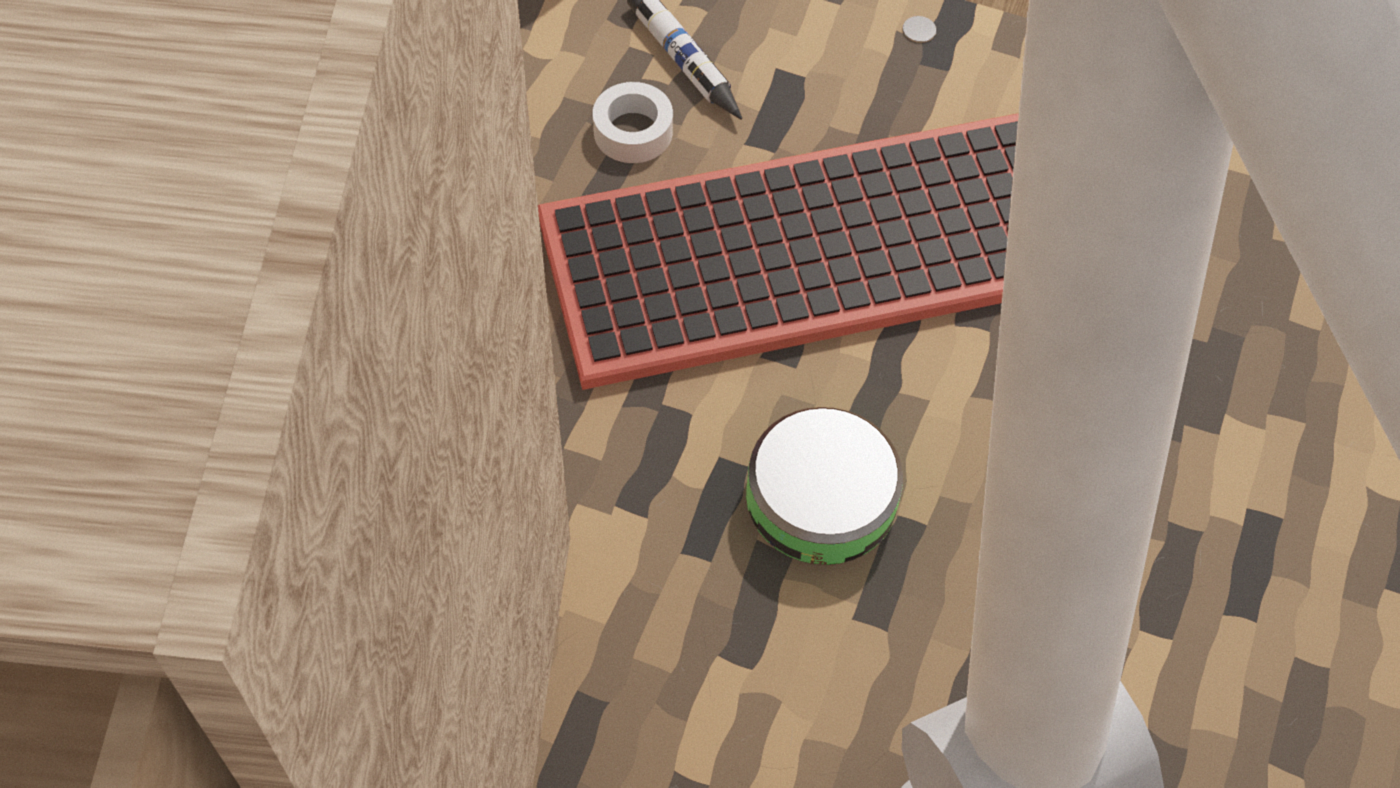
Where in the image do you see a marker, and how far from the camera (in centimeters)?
(686, 53), 111.6 centimeters

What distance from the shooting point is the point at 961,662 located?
922mm

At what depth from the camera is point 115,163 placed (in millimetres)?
382

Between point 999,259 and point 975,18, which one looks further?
point 975,18

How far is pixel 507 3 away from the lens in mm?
573

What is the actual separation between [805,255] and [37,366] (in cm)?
71.4

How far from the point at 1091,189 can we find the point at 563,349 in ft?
1.958

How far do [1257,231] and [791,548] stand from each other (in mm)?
377

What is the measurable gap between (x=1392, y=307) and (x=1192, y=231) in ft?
0.295

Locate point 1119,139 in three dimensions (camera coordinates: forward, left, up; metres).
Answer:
(0.436, -0.106, 0.064)

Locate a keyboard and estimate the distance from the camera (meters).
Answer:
(782,250), 1.038 meters

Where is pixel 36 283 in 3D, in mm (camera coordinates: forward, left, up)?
(365, 141, 23)

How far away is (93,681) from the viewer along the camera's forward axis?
431 mm

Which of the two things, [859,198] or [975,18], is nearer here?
[859,198]

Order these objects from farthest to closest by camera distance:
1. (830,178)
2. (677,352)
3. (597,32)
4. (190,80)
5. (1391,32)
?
1. (597,32)
2. (830,178)
3. (677,352)
4. (190,80)
5. (1391,32)

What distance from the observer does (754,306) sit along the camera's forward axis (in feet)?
3.334

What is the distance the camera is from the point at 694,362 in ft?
3.306

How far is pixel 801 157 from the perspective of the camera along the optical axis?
107.8cm

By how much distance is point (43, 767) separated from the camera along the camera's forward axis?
1.377ft
